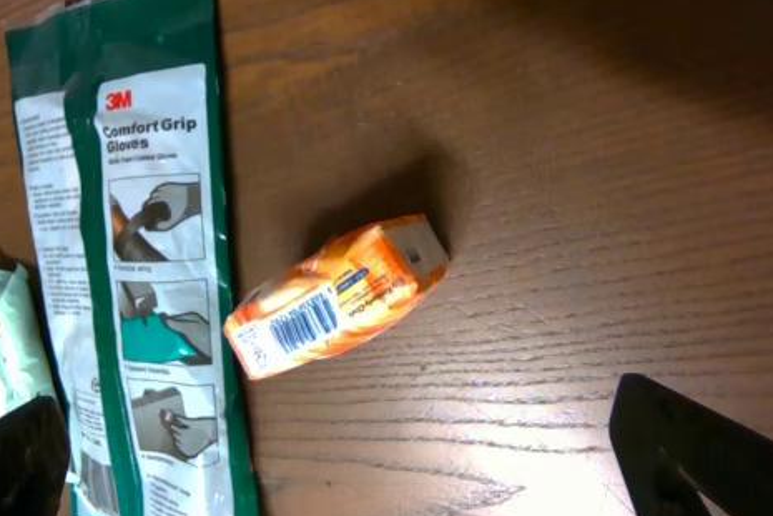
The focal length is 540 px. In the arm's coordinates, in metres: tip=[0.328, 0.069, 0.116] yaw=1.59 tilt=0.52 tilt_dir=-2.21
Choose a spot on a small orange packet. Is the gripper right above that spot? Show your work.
Small orange packet: at (348, 293)
Where the gripper would land: (462, 289)
Offset right in the image ≈ -0.027 m
Offset up in the image ≈ 0.007 m
Image right, in the arm's axes = (cos(yaw), sin(yaw)) = (cos(1.59), sin(1.59)) = (-0.019, 1.000)
Image up, in the arm's axes = (-sin(yaw), cos(yaw)) = (-1.000, -0.019)
Move = offset right * image right + offset up * image up = -0.027 * (-0.019, 1.000) + 0.007 * (-1.000, -0.019) = (-0.006, -0.027) m
New position = tip + move = (0.328, 0.069) + (-0.006, -0.027) = (0.322, 0.042) m
Distance to move = sqrt((-0.006)^2 + (-0.027)^2) = 0.028 m
Lined up (within 0.02 m)? 0.028 >= 0.02, so no
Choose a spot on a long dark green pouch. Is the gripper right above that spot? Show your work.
Long dark green pouch: at (115, 54)
Where the gripper would land: (462, 289)
Offset right in the image ≈ -0.162 m
Offset up in the image ≈ 0.100 m
Image right, in the arm's axes = (cos(yaw), sin(yaw)) = (cos(1.59), sin(1.59)) = (-0.019, 1.000)
Image up, in the arm's axes = (-sin(yaw), cos(yaw)) = (-1.000, -0.019)
Move = offset right * image right + offset up * image up = -0.162 * (-0.019, 1.000) + 0.100 * (-1.000, -0.019) = (-0.097, -0.164) m
New position = tip + move = (0.328, 0.069) + (-0.097, -0.164) = (0.231, -0.095) m
Distance to move = sqrt((-0.097)^2 + (-0.164)^2) = 0.191 m
Lined up (within 0.02 m)? 0.191 >= 0.02, so no
